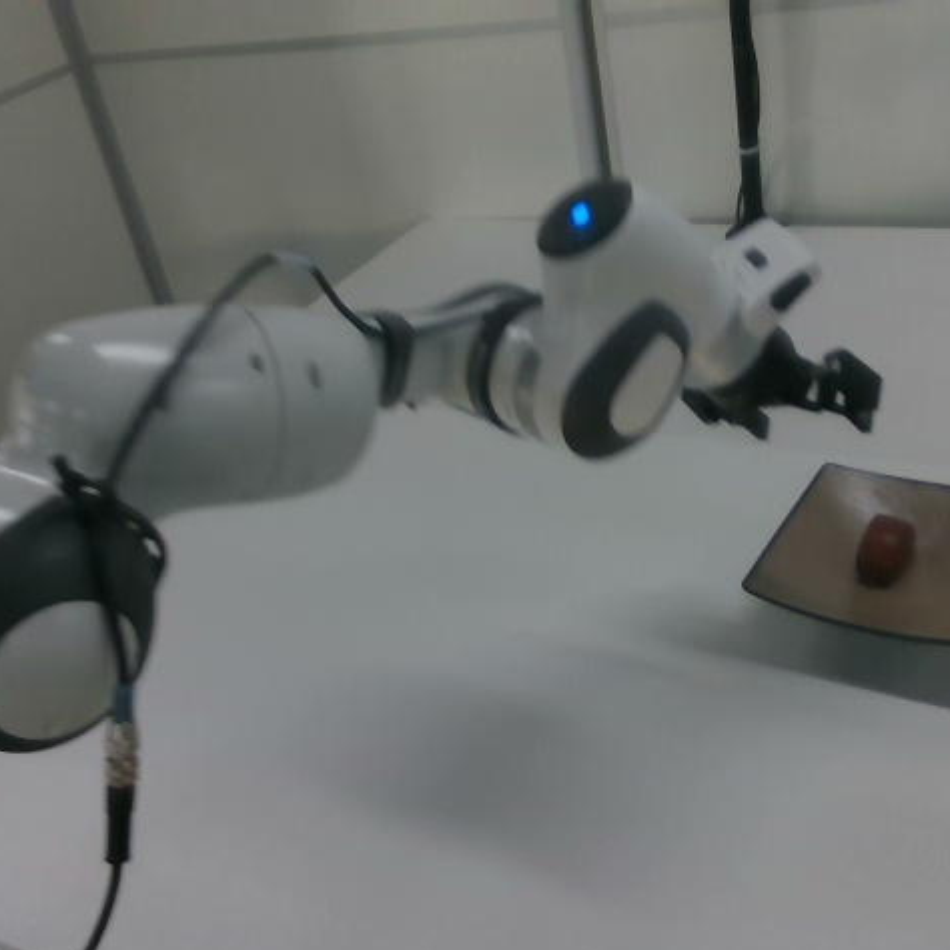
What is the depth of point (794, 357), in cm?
90.4
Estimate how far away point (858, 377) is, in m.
0.910
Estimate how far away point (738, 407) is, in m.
0.913
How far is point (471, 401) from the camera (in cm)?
84.4
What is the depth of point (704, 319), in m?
0.817
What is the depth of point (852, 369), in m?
0.909
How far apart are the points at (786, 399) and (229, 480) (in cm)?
48.0
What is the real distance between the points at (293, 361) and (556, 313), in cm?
21.3
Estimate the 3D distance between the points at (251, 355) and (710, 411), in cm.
49.0
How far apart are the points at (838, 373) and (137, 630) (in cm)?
55.8
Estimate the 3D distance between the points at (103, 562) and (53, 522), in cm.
2.8
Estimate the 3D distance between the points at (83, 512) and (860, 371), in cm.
59.4
